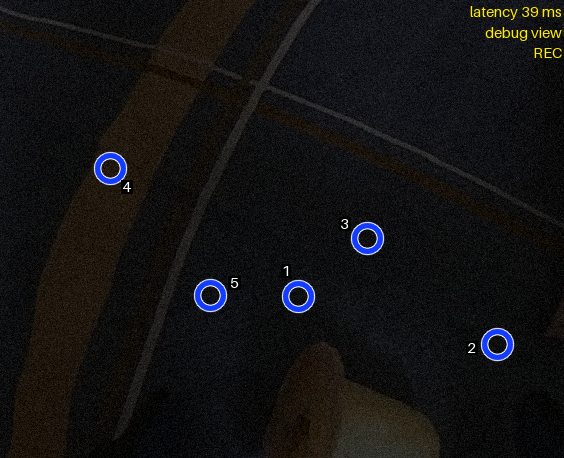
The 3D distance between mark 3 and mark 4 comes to 0.088 m.
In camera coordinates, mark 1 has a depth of 0.130 m.
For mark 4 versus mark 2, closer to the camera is mark 2.
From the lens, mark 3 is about 0.132 m away.
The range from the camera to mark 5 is 0.134 m.
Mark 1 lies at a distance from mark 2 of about 0.060 m.
